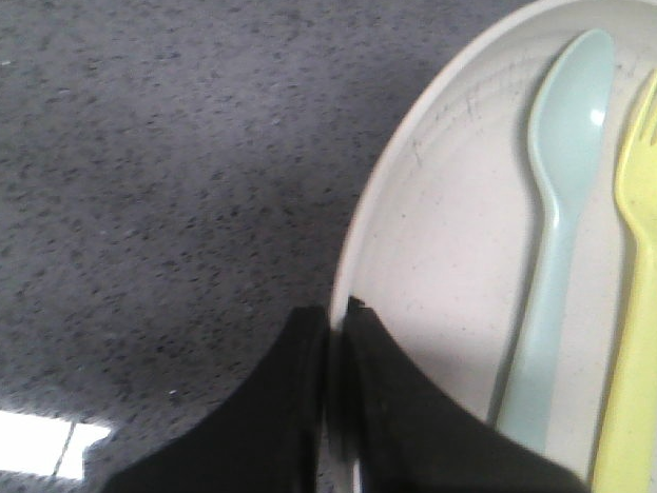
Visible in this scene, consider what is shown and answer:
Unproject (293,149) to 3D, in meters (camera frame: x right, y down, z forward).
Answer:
(-0.017, -0.047, 0.246)

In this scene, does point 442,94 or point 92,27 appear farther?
point 92,27

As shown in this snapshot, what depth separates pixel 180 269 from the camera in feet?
0.73

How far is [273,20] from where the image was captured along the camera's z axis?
0.25 meters

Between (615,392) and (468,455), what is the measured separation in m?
0.16

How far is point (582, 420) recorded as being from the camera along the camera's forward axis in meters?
0.19

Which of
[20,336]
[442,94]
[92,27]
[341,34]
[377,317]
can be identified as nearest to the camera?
[377,317]

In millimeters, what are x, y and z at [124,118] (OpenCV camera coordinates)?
(-89, -56, 225)

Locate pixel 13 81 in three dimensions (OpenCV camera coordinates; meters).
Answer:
(-0.130, -0.068, 0.214)

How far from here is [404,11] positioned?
0.28 m

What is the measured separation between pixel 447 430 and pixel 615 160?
16.5 centimetres

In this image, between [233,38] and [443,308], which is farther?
[233,38]

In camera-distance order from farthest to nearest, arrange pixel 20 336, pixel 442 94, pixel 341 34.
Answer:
pixel 341 34 → pixel 20 336 → pixel 442 94

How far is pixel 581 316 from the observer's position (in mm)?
192

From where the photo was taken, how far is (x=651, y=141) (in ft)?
0.64

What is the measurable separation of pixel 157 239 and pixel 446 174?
0.13 m

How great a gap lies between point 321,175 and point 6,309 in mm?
141

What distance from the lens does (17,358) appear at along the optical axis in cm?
20.1

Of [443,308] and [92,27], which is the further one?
[92,27]

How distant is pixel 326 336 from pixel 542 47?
11.8 centimetres

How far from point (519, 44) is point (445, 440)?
130mm

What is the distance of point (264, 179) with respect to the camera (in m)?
0.24

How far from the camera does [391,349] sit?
0.10 meters
